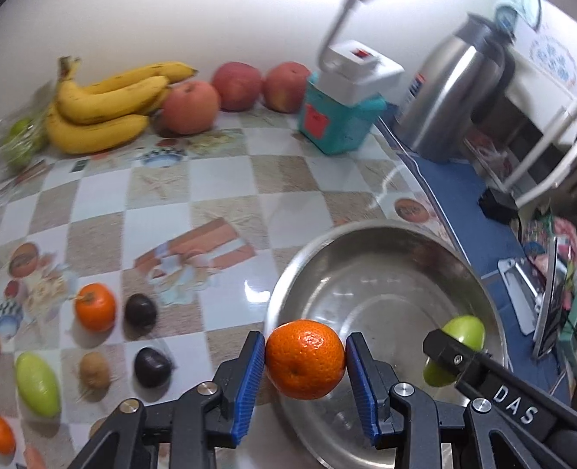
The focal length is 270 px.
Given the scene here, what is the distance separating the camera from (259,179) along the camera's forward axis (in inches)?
10.54

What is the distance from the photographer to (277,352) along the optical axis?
0.344ft

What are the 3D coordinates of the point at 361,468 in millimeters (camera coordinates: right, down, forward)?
(50, 162, 128)

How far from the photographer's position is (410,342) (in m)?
0.200

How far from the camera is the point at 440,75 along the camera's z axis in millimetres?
297

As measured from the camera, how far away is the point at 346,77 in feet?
0.718

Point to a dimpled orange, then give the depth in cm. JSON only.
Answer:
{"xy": [306, 358], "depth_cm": 9.9}

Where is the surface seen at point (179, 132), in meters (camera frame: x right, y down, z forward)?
(-0.129, -0.124, 0.284)

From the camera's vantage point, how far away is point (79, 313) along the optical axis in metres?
0.137

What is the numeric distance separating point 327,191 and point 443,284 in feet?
0.502

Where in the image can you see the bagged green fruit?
[19, 139]

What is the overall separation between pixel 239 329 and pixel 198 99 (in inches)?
9.64

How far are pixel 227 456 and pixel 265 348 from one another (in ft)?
0.330

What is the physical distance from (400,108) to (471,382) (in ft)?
1.404

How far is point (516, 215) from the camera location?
0.350m

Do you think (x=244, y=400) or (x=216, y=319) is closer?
(x=244, y=400)

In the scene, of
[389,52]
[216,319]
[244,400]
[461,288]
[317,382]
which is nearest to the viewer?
[244,400]

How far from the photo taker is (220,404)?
0.067 meters

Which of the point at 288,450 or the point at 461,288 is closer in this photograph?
the point at 288,450
